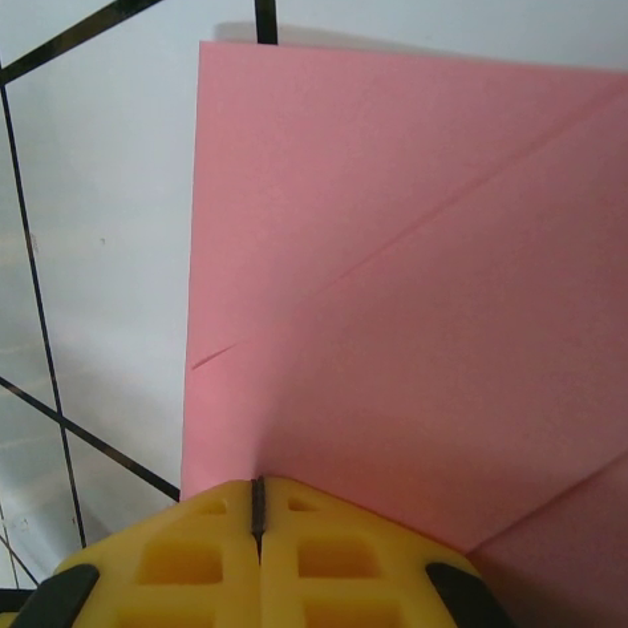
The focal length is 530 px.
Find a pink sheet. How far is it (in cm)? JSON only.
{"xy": [430, 339], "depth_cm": 6.4}
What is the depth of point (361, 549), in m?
0.07
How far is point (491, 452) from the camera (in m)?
0.06
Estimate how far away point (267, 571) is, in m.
0.06
